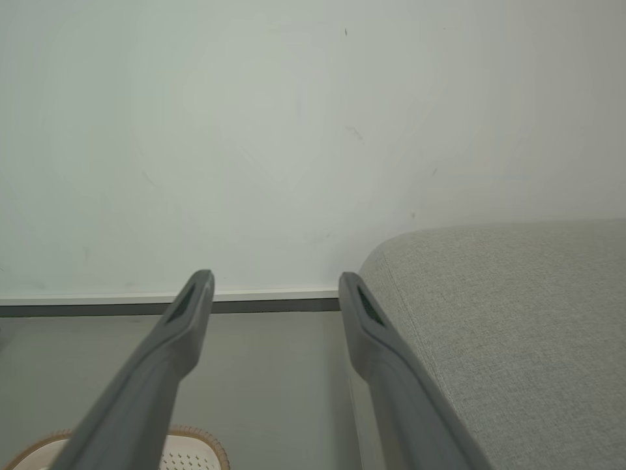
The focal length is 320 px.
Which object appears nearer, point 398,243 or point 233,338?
point 398,243

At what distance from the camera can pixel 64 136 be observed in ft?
1.962

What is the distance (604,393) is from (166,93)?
0.699 metres

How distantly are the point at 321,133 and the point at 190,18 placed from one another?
294 millimetres

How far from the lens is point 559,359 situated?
23.8 cm

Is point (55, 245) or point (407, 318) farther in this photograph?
point (55, 245)

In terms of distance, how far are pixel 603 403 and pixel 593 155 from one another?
2.115ft

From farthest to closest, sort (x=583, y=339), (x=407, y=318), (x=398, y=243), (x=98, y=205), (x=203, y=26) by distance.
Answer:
(x=98, y=205) → (x=203, y=26) → (x=398, y=243) → (x=407, y=318) → (x=583, y=339)

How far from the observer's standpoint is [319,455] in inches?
19.67

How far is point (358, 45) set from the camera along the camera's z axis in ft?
1.853

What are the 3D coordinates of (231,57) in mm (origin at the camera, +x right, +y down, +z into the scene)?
(-143, -312, 562)

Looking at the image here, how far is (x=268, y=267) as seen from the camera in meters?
0.754

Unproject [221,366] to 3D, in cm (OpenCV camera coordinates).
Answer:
(-20.2, 29.0, 65.9)

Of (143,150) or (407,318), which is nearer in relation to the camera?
(407,318)

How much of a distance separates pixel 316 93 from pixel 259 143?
13.8 cm

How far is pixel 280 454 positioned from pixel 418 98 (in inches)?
26.43

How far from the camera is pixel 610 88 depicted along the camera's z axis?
1.997ft

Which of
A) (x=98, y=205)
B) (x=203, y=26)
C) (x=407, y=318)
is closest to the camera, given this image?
(x=407, y=318)

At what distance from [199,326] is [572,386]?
10.30 inches

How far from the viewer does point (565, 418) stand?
0.662ft

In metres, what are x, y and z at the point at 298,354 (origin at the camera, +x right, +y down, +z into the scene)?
(-0.032, 0.268, 0.692)

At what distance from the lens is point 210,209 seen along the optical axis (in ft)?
2.239

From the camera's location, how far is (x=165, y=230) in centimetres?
70.0
